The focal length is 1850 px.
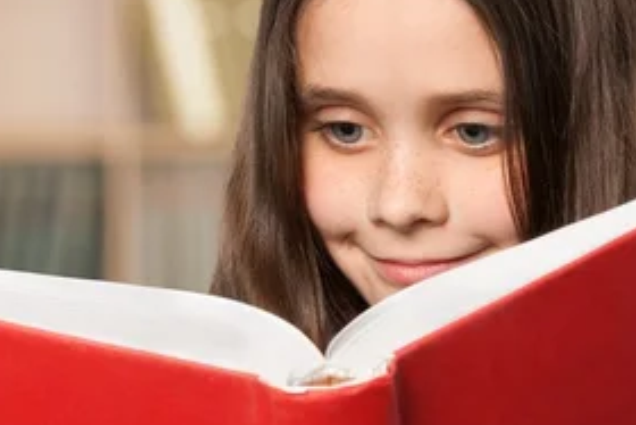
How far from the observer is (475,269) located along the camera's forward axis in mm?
890

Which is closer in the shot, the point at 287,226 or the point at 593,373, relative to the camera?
the point at 593,373

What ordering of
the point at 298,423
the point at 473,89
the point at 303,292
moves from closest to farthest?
the point at 298,423, the point at 473,89, the point at 303,292

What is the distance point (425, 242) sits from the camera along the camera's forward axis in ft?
3.64

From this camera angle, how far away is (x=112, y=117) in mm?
3951

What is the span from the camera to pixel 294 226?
1.25 m

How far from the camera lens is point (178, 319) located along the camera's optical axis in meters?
0.90

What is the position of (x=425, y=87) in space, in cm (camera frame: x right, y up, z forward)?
(6, 7, 106)

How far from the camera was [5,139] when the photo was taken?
3801 mm

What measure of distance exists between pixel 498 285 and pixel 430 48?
0.22 m

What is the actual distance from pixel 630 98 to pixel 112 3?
291 cm

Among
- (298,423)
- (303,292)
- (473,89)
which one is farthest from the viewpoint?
(303,292)

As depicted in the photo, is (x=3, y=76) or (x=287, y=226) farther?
(x=3, y=76)

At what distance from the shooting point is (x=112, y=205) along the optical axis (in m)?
3.79

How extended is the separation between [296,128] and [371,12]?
125 mm

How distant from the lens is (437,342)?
0.82m

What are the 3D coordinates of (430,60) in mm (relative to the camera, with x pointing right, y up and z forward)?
(64, 87, 1063)

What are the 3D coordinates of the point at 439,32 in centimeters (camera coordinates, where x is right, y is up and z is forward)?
(7, 10, 107)

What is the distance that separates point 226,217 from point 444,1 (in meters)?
0.31

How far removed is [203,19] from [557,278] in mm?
2893

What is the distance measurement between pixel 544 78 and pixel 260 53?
200 mm

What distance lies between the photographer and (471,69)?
3.51 feet

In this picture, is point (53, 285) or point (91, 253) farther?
point (91, 253)
